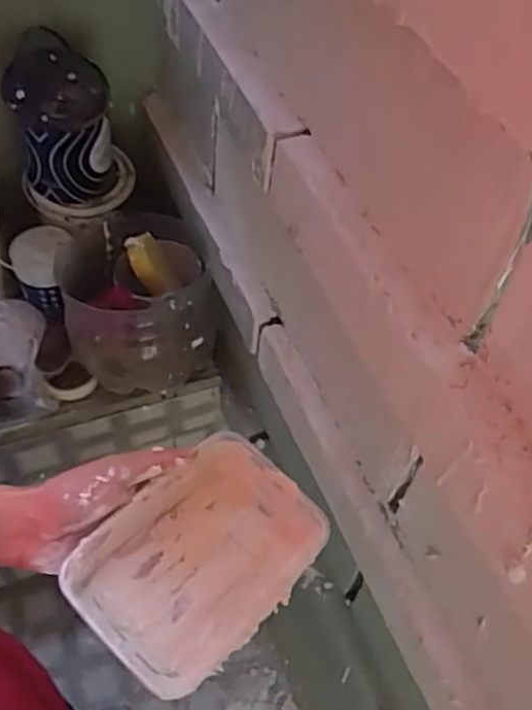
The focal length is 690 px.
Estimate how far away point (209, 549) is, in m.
0.442
